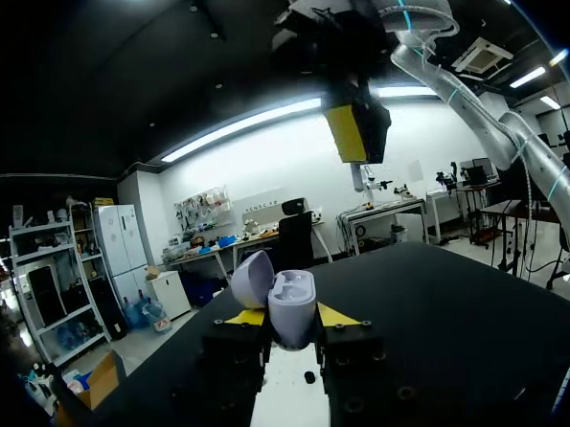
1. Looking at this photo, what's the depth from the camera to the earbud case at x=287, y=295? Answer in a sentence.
The z-distance from the camera to the earbud case at x=287, y=295 is 9.4 centimetres.
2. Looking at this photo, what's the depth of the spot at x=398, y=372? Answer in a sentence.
The z-distance from the camera to the spot at x=398, y=372 is 13.9 centimetres.
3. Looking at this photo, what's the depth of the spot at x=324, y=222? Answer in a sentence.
The z-distance from the camera to the spot at x=324, y=222 is 299.2 centimetres.
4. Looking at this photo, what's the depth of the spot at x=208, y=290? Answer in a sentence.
The z-distance from the camera to the spot at x=208, y=290 is 259.3 centimetres.
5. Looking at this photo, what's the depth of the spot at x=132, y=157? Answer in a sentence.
The z-distance from the camera to the spot at x=132, y=157 is 308.8 centimetres.
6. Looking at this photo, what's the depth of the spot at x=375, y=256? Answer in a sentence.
The z-distance from the camera to the spot at x=375, y=256 is 57.1 centimetres.
